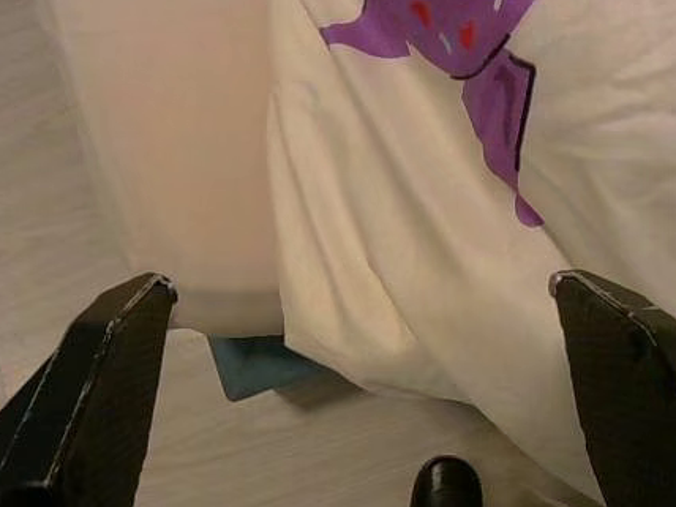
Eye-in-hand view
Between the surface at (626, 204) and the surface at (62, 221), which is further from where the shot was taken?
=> The surface at (62, 221).
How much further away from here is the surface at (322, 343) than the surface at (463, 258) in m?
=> Approx. 0.071 meters.
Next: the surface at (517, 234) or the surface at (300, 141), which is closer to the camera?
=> The surface at (517, 234).
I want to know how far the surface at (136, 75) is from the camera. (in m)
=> Approx. 0.360 meters.
